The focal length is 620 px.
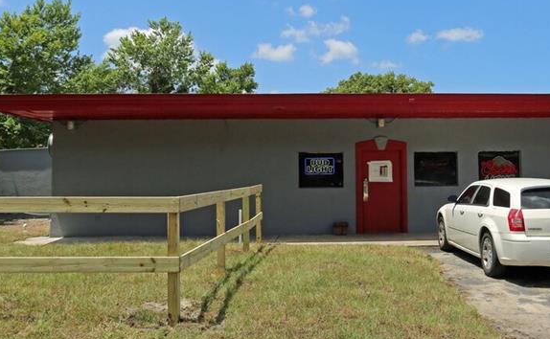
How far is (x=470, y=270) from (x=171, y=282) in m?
5.63

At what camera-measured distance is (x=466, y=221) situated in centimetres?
1061

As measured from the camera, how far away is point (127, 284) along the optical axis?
8019mm

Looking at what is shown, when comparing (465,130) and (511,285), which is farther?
(465,130)

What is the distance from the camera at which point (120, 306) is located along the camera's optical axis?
22.4 ft

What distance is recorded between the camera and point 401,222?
50.7 feet

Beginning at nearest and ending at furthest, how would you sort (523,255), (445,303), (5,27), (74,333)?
(74,333), (445,303), (523,255), (5,27)

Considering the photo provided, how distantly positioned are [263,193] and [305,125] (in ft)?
6.47

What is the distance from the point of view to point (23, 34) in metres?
35.2

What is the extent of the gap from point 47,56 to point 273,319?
108 feet

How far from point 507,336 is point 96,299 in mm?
4428

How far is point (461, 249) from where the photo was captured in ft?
37.0

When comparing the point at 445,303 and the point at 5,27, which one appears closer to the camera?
the point at 445,303

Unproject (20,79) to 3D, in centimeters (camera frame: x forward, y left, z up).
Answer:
(3395, 1319, 478)

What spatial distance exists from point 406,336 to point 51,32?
3672 centimetres

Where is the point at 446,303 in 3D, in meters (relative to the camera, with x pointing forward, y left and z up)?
(7.03, -1.98, -1.55)

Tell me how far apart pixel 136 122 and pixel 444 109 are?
24.5 ft

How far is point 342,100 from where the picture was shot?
13.4 m

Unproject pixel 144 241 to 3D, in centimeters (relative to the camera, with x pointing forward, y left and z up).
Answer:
(1401, 281, -157)

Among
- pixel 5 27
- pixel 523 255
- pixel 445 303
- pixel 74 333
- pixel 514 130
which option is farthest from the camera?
pixel 5 27

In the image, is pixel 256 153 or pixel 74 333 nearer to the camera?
pixel 74 333

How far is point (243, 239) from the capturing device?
1098 cm

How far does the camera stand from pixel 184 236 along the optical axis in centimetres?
1558
